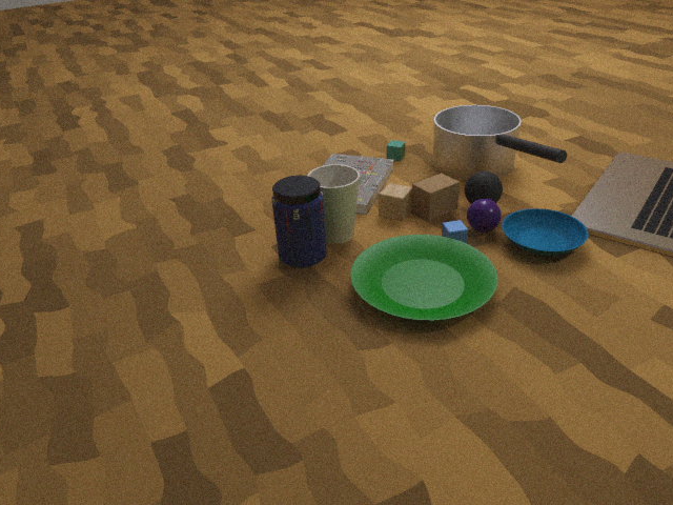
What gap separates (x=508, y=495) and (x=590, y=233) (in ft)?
1.74

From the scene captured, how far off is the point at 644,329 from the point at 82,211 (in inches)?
38.63

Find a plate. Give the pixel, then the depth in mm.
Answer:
(424, 277), 871 mm

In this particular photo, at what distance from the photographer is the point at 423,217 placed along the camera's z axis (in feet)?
3.36

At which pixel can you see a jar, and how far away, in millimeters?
(299, 221), 859 millimeters

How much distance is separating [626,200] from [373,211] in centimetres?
44.7

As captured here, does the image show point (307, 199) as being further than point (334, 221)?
No

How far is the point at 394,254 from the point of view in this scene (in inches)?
36.06

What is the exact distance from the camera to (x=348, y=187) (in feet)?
2.97

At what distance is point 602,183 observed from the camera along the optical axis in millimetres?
1075

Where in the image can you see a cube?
[395, 149]

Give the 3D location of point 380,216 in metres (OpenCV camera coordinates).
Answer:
(0.079, -0.066, 1.038)

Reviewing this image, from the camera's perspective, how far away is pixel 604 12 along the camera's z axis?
2.29m

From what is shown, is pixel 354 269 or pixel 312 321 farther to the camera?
pixel 354 269

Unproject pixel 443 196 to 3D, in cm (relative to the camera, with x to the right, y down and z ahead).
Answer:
(18.8, -9.9, 100.7)

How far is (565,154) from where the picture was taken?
94.3 cm

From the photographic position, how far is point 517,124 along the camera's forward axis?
1149 millimetres

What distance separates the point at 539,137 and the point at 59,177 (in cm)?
107.1

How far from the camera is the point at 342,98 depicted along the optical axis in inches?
62.34
